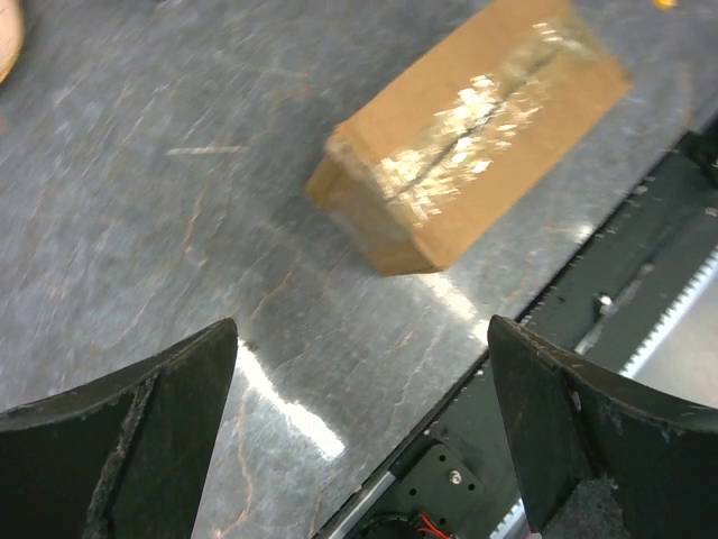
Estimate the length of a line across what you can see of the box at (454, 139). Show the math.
Real size ≈ 23.2 cm
Edges: (350, 236), (581, 23)
Apparent size = √((581 - 350)² + (236 - 23)²) = 314 px
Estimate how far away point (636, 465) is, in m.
0.068
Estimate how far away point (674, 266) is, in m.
0.467
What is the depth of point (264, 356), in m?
0.388
